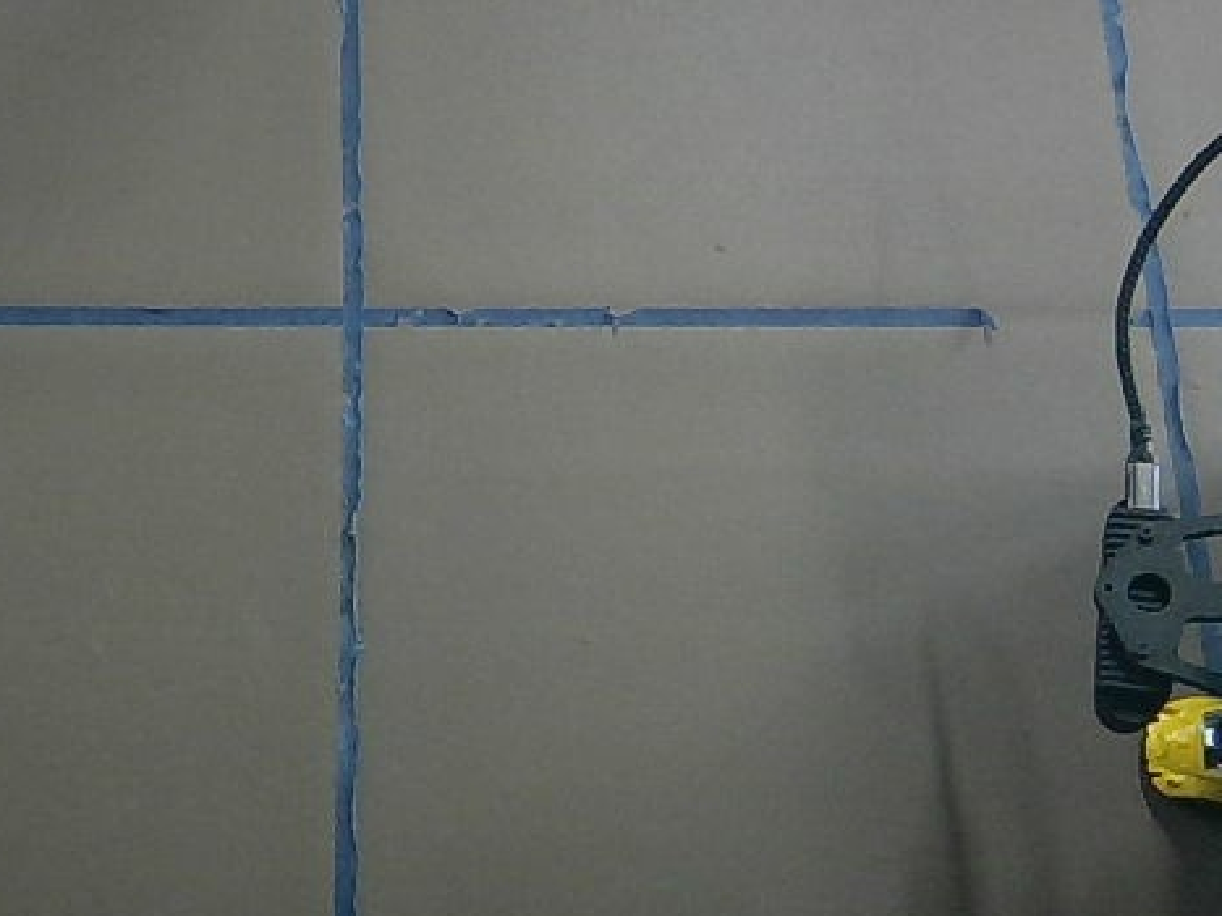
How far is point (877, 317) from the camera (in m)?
0.899
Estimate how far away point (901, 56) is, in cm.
95.2
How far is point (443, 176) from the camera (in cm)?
93.3
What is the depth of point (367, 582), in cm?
85.2
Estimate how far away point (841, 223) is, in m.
0.925
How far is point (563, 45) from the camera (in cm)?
95.5
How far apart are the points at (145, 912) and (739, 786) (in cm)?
26.8
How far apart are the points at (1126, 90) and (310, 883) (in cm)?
58.3
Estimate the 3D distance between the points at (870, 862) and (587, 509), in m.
0.204
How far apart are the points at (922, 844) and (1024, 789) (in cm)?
5.5
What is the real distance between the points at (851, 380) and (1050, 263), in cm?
12.1
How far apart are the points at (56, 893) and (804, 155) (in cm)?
51.7
